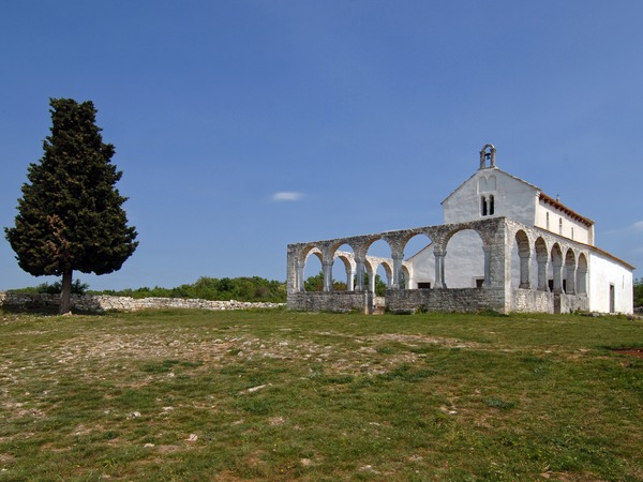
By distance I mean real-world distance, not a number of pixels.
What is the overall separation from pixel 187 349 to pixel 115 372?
298cm

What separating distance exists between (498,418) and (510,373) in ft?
9.35

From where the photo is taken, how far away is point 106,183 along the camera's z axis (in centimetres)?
3011

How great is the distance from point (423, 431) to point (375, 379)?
2965 mm

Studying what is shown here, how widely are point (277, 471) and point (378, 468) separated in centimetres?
123

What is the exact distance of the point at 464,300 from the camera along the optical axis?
86.9ft

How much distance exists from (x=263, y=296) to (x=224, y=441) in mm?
46898

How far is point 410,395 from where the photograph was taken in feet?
30.2

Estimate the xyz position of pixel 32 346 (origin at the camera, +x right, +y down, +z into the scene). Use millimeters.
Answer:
(-9041, 3304, 16078)

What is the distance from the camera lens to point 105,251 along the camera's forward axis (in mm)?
28703

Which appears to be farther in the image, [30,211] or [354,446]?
[30,211]

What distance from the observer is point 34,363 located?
13258 millimetres

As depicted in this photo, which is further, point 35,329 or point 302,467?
point 35,329

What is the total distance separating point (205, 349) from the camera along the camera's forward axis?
14.6 metres

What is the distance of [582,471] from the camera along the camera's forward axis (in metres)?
6.10

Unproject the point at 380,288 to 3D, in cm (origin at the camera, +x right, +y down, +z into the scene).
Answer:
(702, 563, 6062)

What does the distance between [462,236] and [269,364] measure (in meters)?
28.4

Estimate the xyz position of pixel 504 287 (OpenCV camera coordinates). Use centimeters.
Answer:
(897, 229, 2522)

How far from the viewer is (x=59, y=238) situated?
27.8 meters

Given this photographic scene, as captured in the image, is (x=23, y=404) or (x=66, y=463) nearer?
(x=66, y=463)

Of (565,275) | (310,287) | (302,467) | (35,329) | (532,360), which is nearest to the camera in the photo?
(302,467)

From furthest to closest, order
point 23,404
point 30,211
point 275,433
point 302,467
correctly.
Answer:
point 30,211
point 23,404
point 275,433
point 302,467

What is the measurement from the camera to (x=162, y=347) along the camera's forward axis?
1533cm
